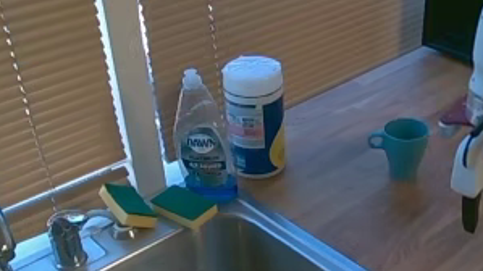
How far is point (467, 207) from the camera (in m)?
0.939
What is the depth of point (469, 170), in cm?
85.7
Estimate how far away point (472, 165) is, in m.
0.853
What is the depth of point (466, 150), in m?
0.841
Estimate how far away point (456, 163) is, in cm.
86.6
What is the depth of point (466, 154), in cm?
84.4
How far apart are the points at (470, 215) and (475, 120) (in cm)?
15.0
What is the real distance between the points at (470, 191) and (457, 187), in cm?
1.8
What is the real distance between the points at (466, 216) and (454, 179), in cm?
10.4
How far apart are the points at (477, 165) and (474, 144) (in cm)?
2.8
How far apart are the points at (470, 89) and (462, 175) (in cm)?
11.8
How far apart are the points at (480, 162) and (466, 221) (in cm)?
14.1
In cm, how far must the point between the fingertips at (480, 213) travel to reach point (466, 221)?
5.1
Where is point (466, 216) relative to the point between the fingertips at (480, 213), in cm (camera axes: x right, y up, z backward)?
-3.3, 0.1, 4.5
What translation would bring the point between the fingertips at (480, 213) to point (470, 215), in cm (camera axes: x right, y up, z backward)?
-2.8, 0.4, 5.4
